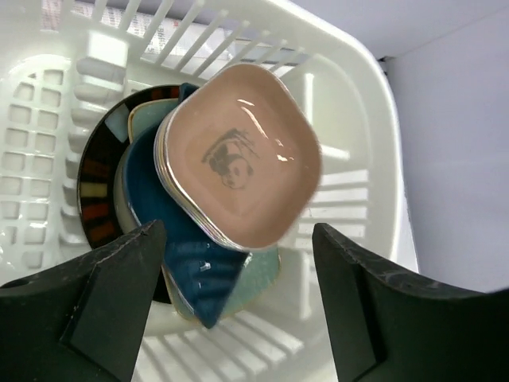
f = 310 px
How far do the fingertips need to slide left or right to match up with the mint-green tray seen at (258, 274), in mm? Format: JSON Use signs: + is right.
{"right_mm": 16}
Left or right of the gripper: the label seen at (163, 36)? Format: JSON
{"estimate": "left"}
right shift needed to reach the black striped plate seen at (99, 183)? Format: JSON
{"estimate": false}
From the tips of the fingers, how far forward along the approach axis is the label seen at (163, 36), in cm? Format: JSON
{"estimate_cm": 22.3}
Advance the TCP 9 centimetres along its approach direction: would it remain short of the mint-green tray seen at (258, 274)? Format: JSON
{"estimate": false}
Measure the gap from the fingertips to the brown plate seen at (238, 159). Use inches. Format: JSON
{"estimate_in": 6.0}
